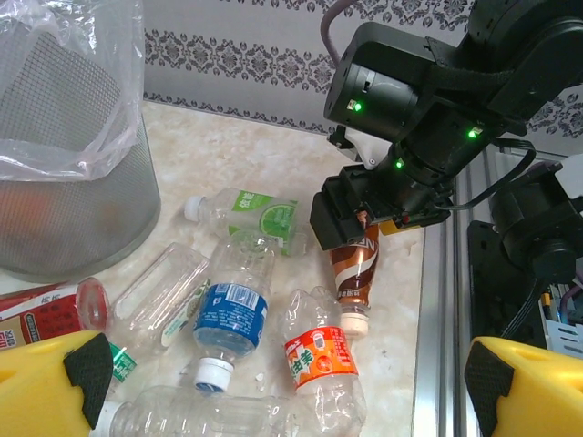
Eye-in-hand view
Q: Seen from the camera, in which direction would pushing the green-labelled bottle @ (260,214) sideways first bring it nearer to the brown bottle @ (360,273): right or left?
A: Right
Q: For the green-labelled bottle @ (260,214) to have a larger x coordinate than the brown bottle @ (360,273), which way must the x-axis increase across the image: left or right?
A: Left
